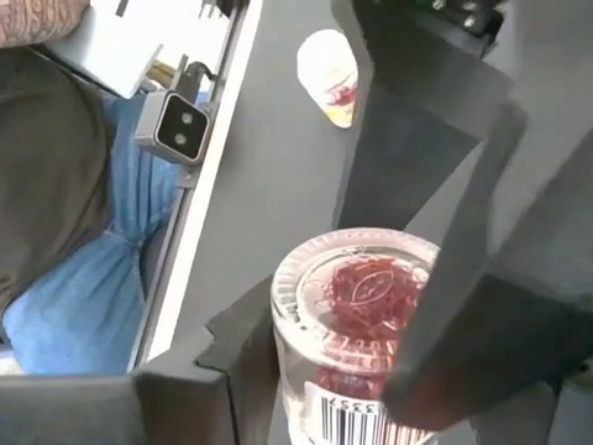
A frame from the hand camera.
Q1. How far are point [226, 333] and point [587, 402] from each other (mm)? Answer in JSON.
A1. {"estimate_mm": 56}

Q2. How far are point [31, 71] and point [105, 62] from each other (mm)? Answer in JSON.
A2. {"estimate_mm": 90}

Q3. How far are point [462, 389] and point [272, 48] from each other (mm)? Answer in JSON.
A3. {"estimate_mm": 333}

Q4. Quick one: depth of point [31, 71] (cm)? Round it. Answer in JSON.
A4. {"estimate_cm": 52}

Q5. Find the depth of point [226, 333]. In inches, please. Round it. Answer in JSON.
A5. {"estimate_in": 3}

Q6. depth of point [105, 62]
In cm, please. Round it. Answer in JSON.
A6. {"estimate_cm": 52}

